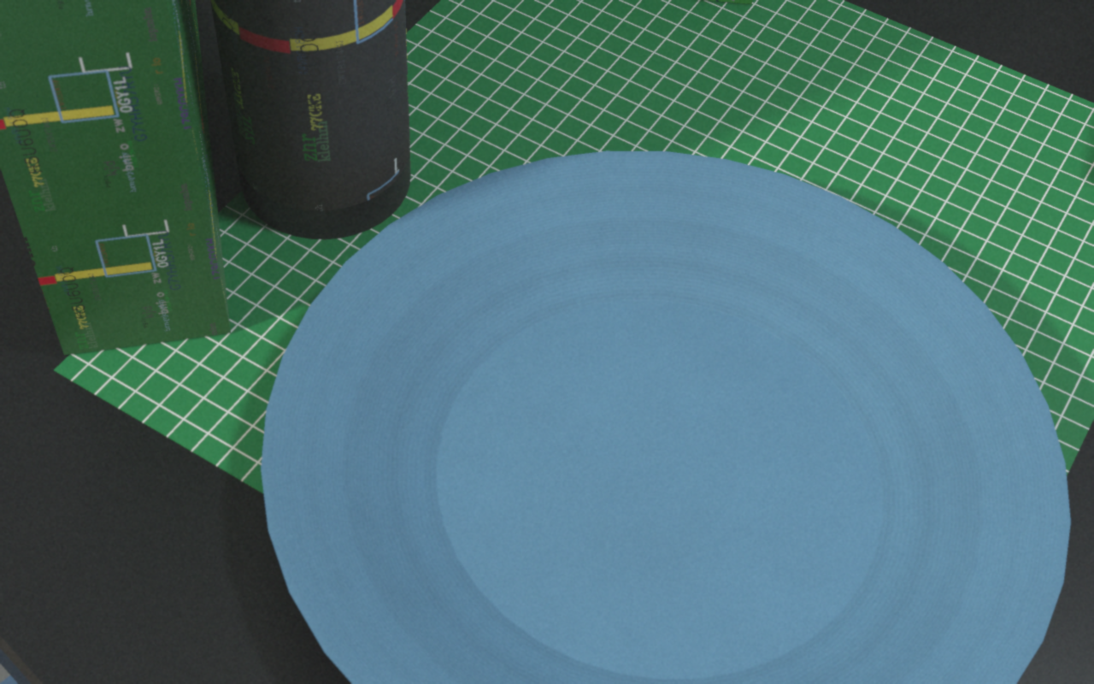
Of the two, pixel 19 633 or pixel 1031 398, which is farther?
pixel 1031 398

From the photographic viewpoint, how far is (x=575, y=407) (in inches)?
18.90

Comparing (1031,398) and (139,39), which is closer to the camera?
(139,39)

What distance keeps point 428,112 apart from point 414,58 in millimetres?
30

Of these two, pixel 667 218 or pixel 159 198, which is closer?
pixel 159 198

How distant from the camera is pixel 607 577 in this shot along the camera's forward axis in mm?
443

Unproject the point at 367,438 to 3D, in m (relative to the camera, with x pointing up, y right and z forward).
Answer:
(-0.029, -0.055, 0.460)

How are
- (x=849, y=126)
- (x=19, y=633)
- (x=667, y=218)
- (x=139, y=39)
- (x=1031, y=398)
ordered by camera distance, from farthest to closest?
(x=849, y=126) → (x=667, y=218) → (x=1031, y=398) → (x=19, y=633) → (x=139, y=39)

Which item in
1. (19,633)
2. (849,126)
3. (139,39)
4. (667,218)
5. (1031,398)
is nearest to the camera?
(139,39)

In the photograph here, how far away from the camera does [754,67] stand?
1.932 ft

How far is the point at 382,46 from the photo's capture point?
1.543ft

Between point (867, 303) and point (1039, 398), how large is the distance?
0.212 ft

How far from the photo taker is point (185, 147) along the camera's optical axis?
427 millimetres

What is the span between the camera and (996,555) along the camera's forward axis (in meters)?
0.439

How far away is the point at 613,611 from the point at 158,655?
0.130 meters

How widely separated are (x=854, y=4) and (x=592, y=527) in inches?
10.91

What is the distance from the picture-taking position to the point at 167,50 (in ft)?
1.309

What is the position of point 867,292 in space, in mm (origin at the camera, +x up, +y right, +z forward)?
(16, 107, 501)

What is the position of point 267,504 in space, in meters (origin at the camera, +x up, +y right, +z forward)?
(-0.047, -0.080, 0.429)

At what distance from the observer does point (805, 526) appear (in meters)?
0.457

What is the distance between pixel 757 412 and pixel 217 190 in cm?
20.8

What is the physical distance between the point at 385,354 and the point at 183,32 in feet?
0.381

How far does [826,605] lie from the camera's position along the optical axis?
0.441m
